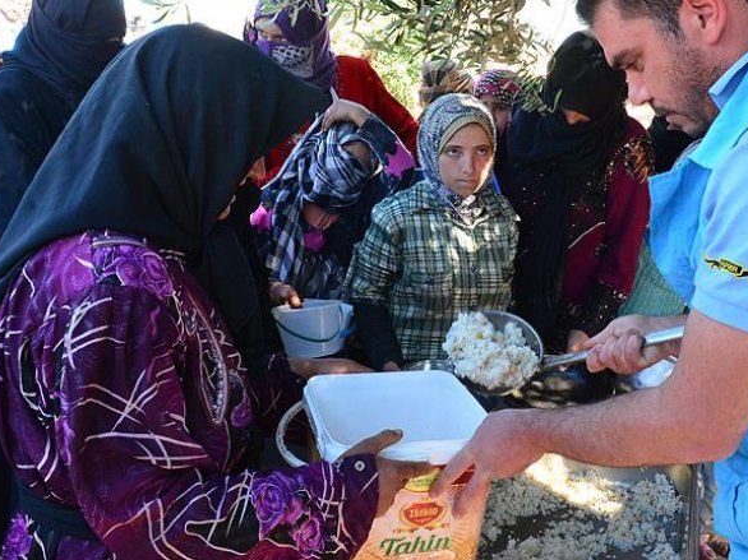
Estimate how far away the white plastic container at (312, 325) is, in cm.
282.2
